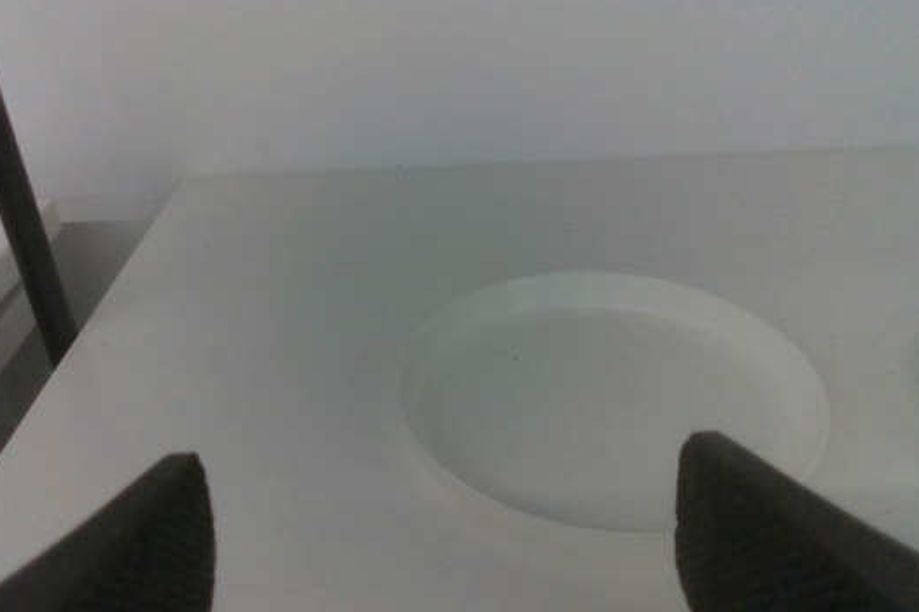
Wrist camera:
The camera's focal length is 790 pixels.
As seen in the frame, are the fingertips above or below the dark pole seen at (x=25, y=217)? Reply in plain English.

In the frame, the fingertips are below the dark pole seen at (x=25, y=217).

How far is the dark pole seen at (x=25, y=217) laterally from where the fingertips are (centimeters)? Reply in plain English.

The side offset from the fingertips to the dark pole seen at (x=25, y=217) works out to 20.4 cm left.

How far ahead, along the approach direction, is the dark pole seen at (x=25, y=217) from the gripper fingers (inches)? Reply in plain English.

The fingertips would come level with the dark pole seen at (x=25, y=217) after a forward move of 11.4 in.

